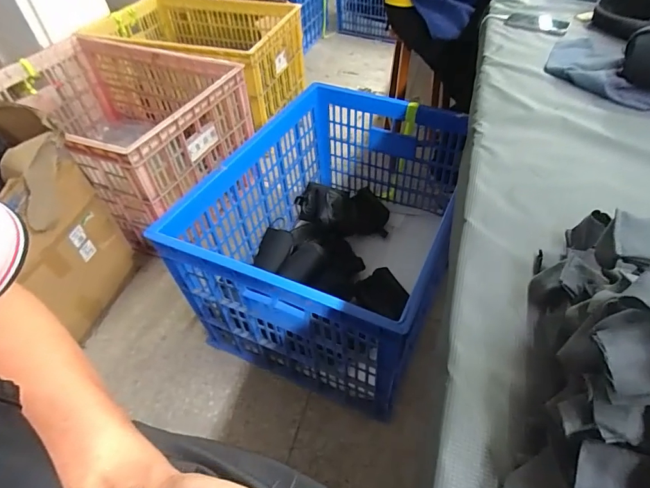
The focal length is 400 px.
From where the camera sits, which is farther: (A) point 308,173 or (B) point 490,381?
(A) point 308,173

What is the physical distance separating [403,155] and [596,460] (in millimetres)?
1387

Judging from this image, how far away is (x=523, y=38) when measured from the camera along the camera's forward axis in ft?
3.03

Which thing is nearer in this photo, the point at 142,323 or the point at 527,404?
the point at 527,404

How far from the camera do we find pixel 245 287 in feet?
3.09

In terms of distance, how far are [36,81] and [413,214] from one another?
1890 millimetres

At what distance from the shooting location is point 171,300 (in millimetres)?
1503

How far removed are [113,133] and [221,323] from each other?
1.70 m

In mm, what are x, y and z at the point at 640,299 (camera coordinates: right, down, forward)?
(196, 35, 232)

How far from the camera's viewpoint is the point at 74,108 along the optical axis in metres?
2.12

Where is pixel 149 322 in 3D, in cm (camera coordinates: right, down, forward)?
(-61.1, 27.6, 145.4)

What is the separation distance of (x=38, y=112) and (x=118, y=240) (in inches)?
18.94

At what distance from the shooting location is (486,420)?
1.100ft

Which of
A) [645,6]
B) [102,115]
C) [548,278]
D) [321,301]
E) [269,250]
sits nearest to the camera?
[548,278]

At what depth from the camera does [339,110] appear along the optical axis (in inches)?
60.74

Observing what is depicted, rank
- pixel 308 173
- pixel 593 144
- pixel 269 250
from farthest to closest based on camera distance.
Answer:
pixel 308 173 > pixel 269 250 > pixel 593 144

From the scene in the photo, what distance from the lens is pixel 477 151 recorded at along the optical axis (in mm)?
615

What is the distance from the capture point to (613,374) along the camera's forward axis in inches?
9.03

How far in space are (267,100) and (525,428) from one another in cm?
210.4

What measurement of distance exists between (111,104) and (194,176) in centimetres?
110.2

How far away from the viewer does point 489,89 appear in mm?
747

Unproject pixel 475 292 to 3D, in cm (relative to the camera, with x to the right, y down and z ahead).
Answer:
(16.6, 5.4, 42.6)

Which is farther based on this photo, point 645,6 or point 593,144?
point 645,6
